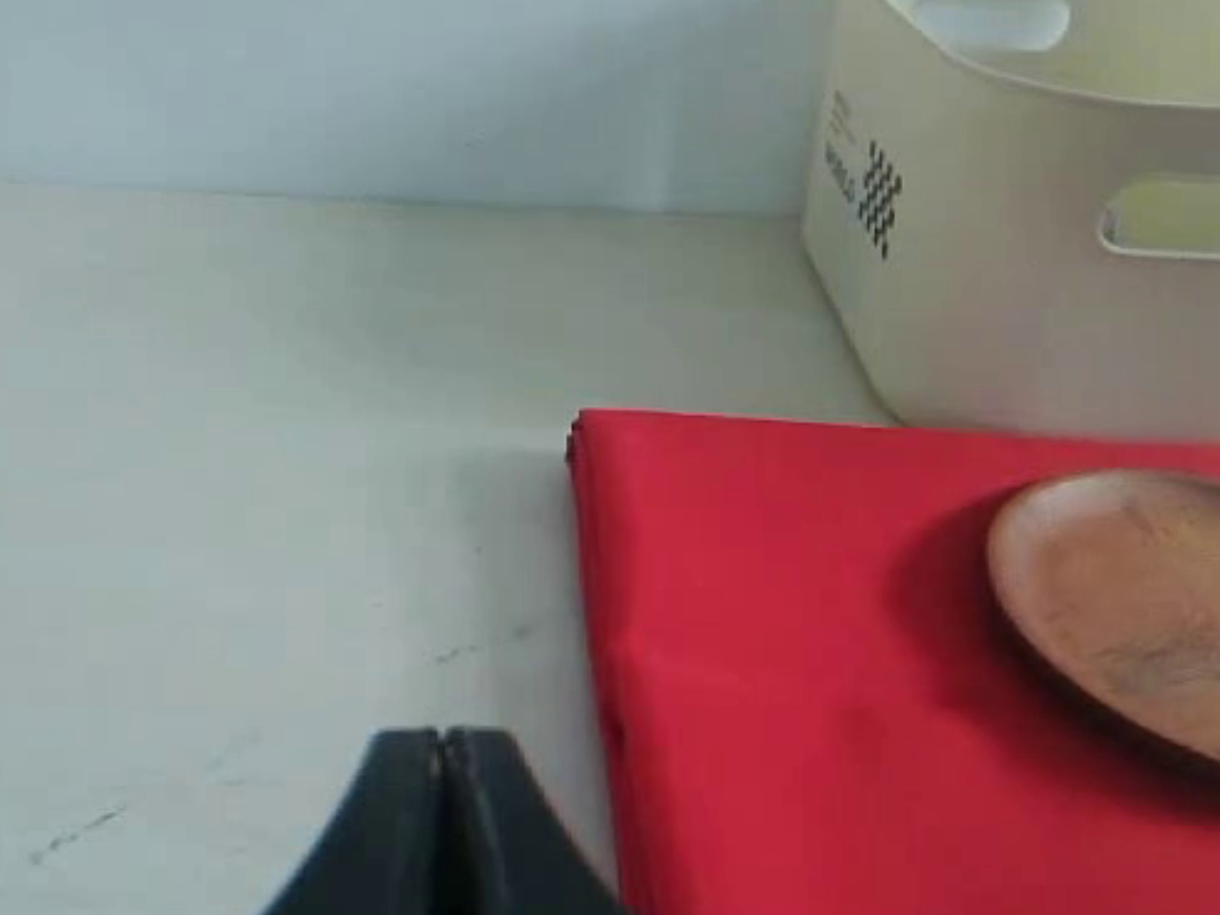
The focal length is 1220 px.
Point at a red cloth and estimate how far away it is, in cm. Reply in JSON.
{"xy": [945, 888], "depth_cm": 30.7}
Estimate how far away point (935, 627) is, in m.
0.382
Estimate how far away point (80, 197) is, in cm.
66.2
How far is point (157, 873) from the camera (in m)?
0.316
